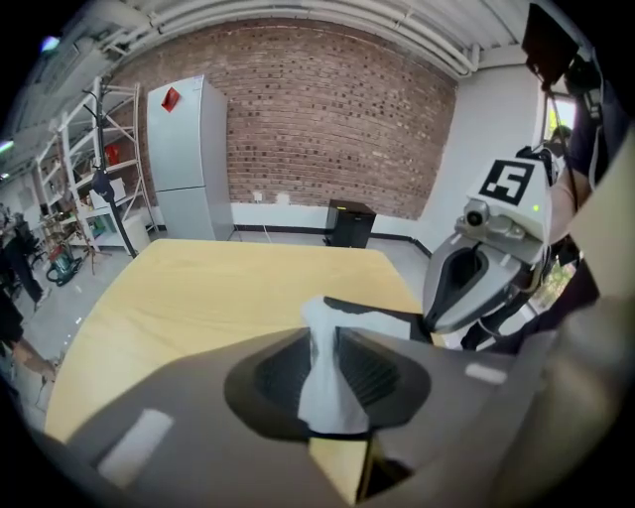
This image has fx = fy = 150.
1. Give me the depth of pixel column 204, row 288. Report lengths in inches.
8.3 in
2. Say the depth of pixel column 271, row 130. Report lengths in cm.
122.6 cm
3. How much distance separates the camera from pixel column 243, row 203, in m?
1.625 m
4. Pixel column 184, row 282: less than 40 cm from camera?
yes
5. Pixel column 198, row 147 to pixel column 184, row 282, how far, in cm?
116.4 cm
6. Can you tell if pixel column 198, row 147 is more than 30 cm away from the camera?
yes
